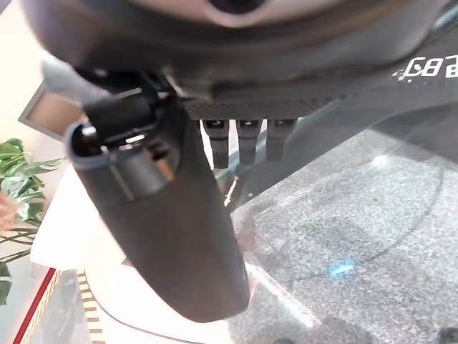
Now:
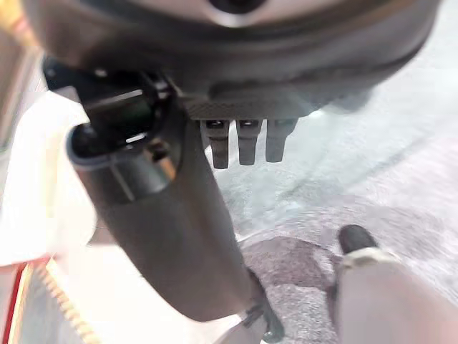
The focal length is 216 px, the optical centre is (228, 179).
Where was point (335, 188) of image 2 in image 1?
[441, 270]
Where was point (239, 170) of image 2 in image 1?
[301, 218]
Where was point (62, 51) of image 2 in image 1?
on the gripper
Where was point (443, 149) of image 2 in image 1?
out of view
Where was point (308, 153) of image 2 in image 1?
[400, 214]
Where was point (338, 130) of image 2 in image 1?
[447, 193]
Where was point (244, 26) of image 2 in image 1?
on the gripper
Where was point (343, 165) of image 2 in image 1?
[454, 241]
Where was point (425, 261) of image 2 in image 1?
out of view
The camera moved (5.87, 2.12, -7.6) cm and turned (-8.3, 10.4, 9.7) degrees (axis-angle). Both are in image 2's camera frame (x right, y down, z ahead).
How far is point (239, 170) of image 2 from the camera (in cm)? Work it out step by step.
Same point in image 1: (301, 218)
Lens distortion: small
Corrected for the turn = (301, 218) rotated by (8.3, -10.4, -9.7) degrees = (262, 176)
Disparity in x = 262 − 239 = 23 px
Pixels from centre = 262 − 228 = 34 px
Depth = (focal length × move right − pixels from centre × move ahead) ÷ disparity = (216 × 5.87 − 34 × (-7.6)) ÷ 23 = (1267.92 − (-258.4)) ÷ 23 = 1526.32 ÷ 23 = 66.4 cm
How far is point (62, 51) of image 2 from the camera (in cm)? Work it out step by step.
Same point in image 1: it moves with the camera, so can't triangulate
Depth ≈ 5.0 cm
